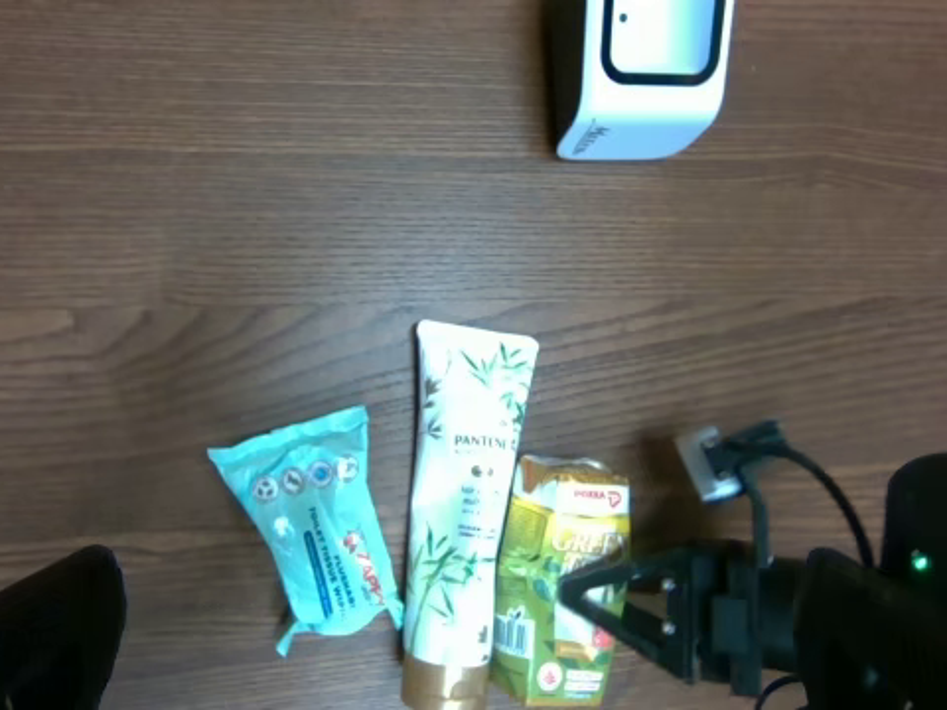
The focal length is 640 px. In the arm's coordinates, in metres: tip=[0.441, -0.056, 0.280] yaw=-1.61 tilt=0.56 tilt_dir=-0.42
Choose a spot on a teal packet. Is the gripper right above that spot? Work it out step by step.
Teal packet: pixel (294, 472)
Going straight down, the gripper lands at: (336, 445)
Offset right in the image: about -0.021 m
Offset up in the image: about -0.014 m
Image right, in the arm's axes = (cos(yaw), sin(yaw)) = (cos(-1.61), sin(-1.61)) = (-0.039, -0.999)
Image up, in the arm's axes = (-sin(yaw), cos(yaw)) = (0.999, -0.039)
Move = offset right * image right + offset up * image up = -0.021 * (-0.039, -0.999) + (-0.014) * (0.999, -0.039) = (-0.013, 0.022) m
Goal = tip + move = (0.441, -0.056) + (-0.013, 0.022) = (0.428, -0.034) m
Distance to move = sqrt((-0.013)^2 + 0.022^2) = 0.026 m
Lined up (within 0.02 m)? 0.026 >= 0.02, so no
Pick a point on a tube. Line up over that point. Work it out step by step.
Tube: pixel (474, 361)
Going straight down, the gripper lands at: (336, 445)
Offset right in the image: about 0.079 m
Offset up in the image: about 0.048 m
Image right, in the arm's axes = (cos(yaw), sin(yaw)) = (cos(-1.61), sin(-1.61)) = (-0.039, -0.999)
Image up, in the arm's axes = (-sin(yaw), cos(yaw)) = (0.999, -0.039)
Move = offset right * image right + offset up * image up = 0.079 * (-0.039, -0.999) + 0.048 * (0.999, -0.039) = (0.045, -0.081) m
Goal = tip + move = (0.441, -0.056) + (0.045, -0.081) = (0.486, -0.137) m
Distance to move = sqrt(0.045^2 + (-0.081)^2) = 0.093 m
Lined up before the move (within 0.02 m)? 0.093 >= 0.02, so no
